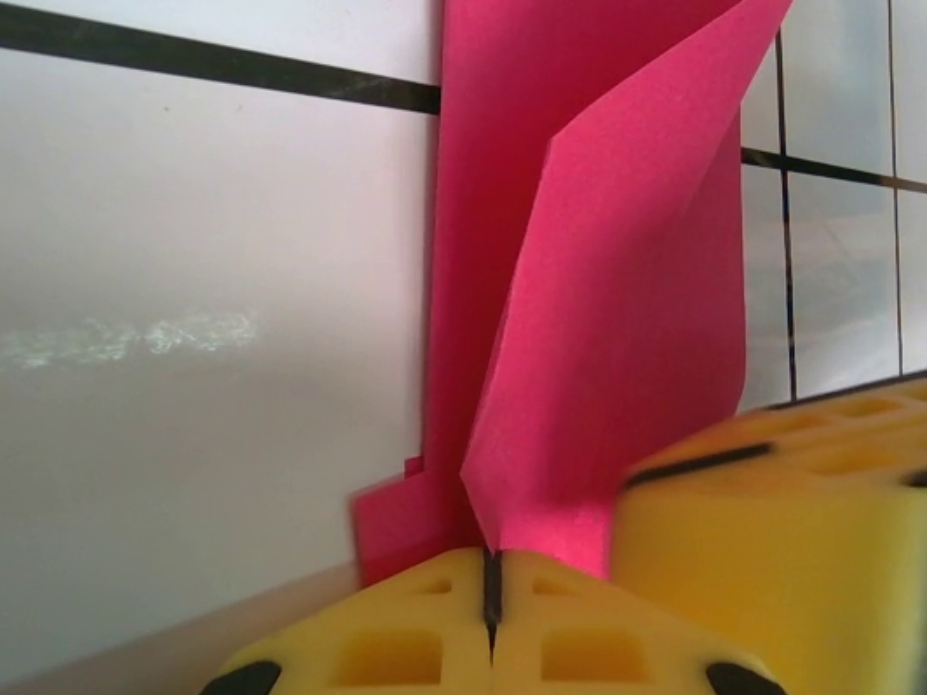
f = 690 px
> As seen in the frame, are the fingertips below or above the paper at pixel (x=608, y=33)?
In the frame, the fingertips are below the paper at pixel (x=608, y=33).
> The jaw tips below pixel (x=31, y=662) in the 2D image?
No.
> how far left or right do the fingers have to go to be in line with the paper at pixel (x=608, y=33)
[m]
Looks like 0.020 m right.
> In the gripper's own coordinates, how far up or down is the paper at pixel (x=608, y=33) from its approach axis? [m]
Go 0.066 m up.
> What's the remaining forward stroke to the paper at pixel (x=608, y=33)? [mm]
Roughly 59 mm.
